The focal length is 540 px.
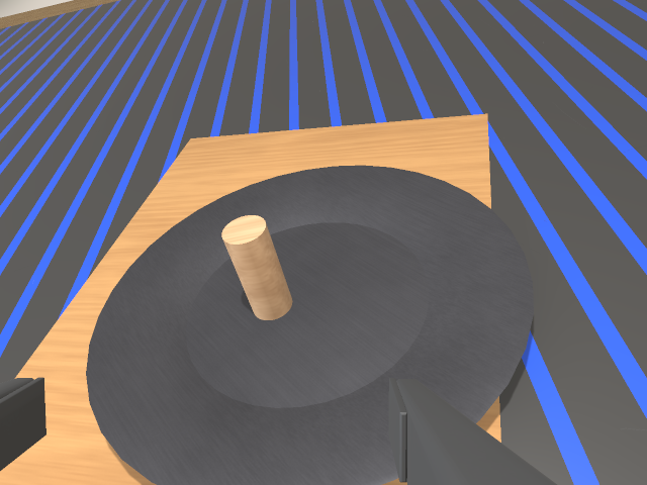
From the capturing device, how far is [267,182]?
1.299 feet

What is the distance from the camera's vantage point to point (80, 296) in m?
0.36

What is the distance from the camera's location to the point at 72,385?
0.991 feet

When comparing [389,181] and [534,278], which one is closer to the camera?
[534,278]

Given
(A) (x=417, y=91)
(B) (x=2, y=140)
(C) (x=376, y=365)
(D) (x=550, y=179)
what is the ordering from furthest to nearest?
1. (B) (x=2, y=140)
2. (A) (x=417, y=91)
3. (D) (x=550, y=179)
4. (C) (x=376, y=365)

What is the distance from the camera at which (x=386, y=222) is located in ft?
1.13

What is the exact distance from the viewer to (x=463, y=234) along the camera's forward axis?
31.4 cm

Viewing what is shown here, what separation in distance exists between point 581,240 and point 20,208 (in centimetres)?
44.8

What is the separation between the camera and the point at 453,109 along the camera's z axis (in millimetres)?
453

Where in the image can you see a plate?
[339, 341]

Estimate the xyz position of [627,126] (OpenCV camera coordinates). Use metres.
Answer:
(0.216, -0.082, 0.383)

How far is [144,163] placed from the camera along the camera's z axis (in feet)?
1.62

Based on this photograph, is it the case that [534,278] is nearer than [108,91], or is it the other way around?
[534,278]

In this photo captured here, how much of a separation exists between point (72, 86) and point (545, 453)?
0.70 m

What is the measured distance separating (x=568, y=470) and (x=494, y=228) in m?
0.14

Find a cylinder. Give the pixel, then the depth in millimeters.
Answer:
(258, 267), 279 millimeters

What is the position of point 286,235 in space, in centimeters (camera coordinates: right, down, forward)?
(-2.5, -0.4, 36.0)

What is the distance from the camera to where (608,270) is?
0.943 ft

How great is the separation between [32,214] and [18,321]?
0.14 m
